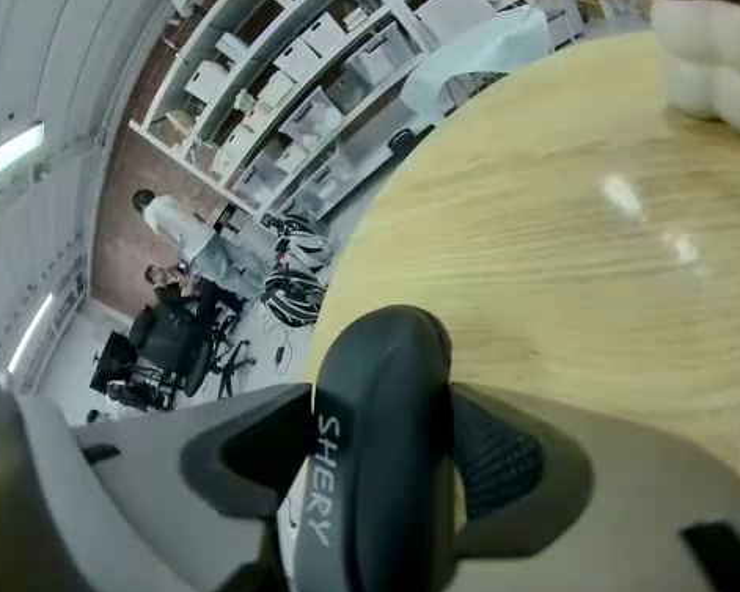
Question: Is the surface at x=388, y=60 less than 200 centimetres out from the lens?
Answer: Yes

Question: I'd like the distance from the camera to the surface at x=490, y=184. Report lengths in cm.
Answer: Close to 16 centimetres.

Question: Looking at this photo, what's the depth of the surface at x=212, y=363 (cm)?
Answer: The camera is 184 centimetres from the surface at x=212, y=363.

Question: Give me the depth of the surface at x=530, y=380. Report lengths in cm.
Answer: About 10 centimetres from the camera.

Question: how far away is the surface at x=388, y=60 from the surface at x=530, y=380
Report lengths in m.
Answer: Straight line: 1.90 metres.

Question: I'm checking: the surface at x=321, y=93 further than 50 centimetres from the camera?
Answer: Yes

